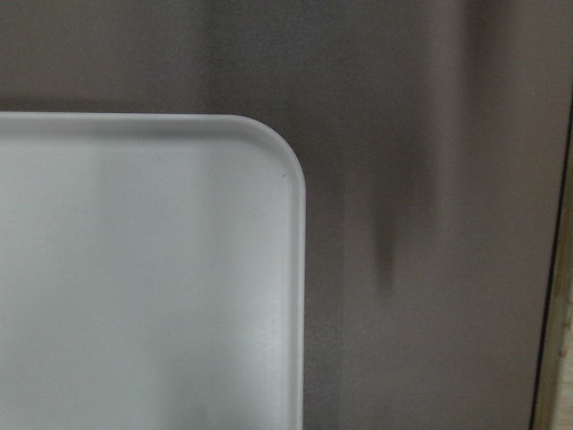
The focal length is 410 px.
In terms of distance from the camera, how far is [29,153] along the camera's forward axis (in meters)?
0.193

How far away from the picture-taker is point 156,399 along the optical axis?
0.210m

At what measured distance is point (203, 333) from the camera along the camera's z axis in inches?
8.16

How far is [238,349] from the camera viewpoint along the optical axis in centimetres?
20.9

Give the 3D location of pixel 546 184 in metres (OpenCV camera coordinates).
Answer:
(0.130, -0.015, 0.208)

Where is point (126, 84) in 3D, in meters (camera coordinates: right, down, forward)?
(-0.075, -0.060, 0.192)

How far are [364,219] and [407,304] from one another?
0.162 feet

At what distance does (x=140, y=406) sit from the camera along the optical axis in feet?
0.688

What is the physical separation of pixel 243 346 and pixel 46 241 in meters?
0.108

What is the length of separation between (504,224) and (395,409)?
0.112 metres

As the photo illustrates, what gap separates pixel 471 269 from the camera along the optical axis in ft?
0.694

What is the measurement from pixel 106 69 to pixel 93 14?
0.025 m

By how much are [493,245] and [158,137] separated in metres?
0.175

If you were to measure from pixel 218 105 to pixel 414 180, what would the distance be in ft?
0.334

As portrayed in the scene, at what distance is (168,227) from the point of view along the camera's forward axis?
0.200 m

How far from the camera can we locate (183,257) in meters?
0.202

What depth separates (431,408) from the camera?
21.9 cm

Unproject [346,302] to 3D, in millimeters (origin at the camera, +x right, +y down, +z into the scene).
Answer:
(30, 45, 210)
